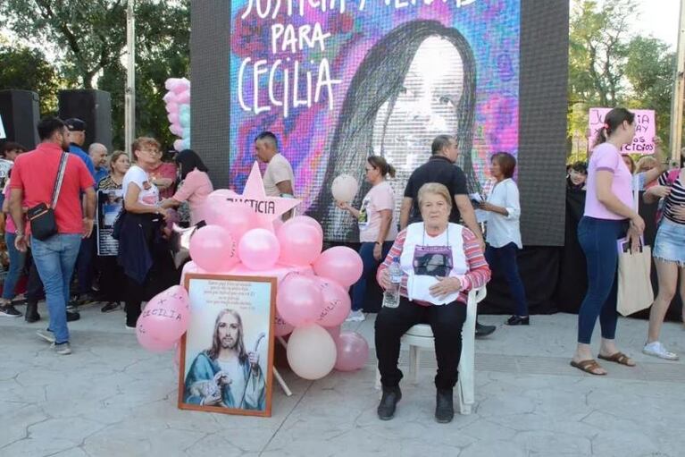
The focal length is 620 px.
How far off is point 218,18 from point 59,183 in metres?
3.32

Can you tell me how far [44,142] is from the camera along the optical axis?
4738mm

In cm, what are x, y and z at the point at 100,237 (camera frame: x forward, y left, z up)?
(626, 246, -9)

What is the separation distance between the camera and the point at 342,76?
6477mm

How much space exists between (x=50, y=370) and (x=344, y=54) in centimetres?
411

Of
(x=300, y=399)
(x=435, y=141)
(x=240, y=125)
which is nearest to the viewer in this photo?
(x=300, y=399)

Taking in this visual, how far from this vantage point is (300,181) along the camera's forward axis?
21.9 feet

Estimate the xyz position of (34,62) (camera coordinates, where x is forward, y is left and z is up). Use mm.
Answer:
(21031, 10497, 5659)

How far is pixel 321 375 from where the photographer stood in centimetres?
367

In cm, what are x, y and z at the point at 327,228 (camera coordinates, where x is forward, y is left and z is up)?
(652, 16, 0)

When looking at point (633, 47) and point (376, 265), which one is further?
point (633, 47)

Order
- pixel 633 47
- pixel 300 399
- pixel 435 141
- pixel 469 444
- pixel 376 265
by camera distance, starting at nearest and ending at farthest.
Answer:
pixel 469 444 < pixel 300 399 < pixel 435 141 < pixel 376 265 < pixel 633 47

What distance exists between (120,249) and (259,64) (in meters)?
2.68

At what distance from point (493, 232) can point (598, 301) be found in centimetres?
149

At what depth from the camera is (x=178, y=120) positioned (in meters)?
8.38

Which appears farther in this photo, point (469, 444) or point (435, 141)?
point (435, 141)

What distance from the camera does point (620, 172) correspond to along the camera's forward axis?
13.2ft

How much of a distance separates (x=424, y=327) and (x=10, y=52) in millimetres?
22016

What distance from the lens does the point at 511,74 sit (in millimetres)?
5941

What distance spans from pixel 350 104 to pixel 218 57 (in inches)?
71.6

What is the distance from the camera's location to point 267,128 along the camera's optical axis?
683 centimetres

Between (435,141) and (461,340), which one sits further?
(435,141)

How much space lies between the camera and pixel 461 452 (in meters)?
2.97
